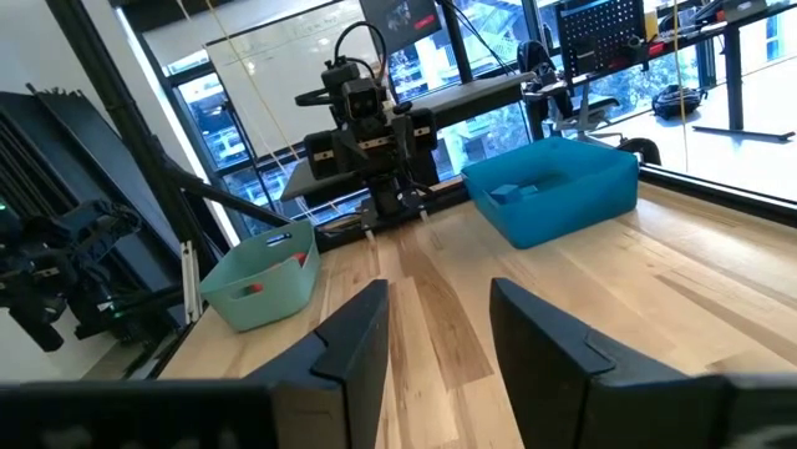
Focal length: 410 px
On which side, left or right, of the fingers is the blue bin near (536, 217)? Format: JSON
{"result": "right"}
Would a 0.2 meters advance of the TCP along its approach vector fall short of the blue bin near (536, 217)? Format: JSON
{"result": true}
